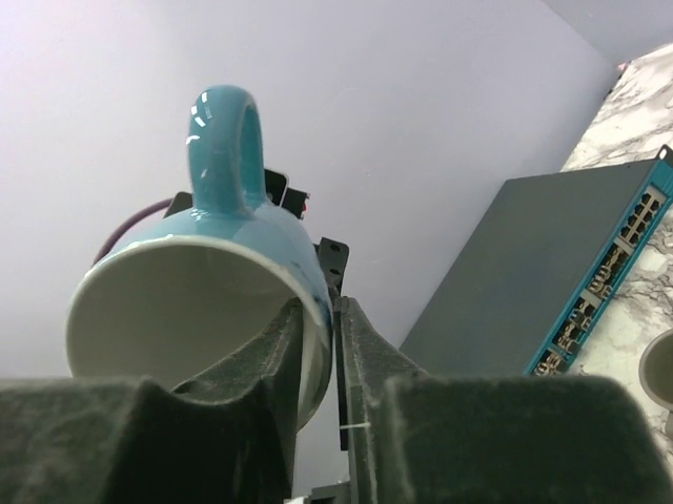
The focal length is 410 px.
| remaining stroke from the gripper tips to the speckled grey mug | 0.050 meters |
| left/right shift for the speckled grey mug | 0.249 meters right |
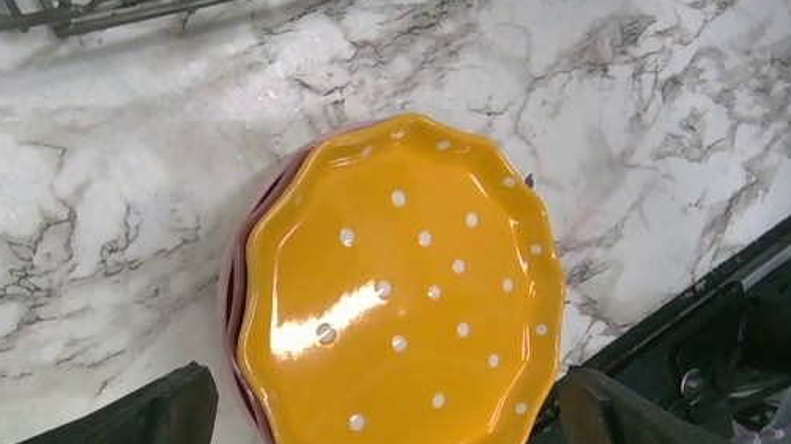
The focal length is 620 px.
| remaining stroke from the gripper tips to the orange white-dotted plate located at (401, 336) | 0.109 meters |
